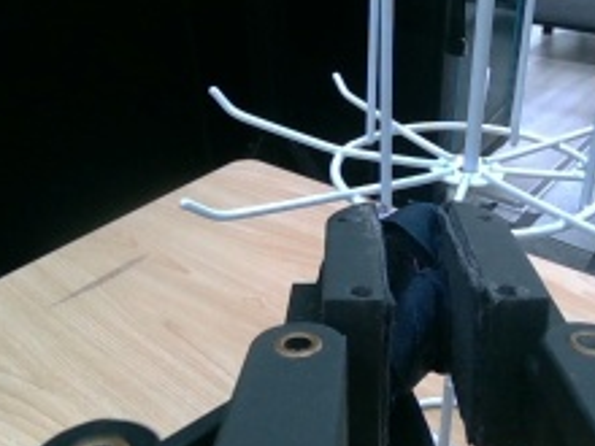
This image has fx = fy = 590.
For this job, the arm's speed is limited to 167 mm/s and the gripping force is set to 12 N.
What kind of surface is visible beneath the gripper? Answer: The surface is a tabletop with a light wood-grain finish.
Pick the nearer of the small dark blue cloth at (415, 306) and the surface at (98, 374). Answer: small dark blue cloth at (415, 306)
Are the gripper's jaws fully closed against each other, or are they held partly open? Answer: Partly open, around dark fabric
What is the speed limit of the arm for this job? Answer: The arm's speed is limited to 167 mm/s.
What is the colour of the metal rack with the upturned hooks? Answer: White
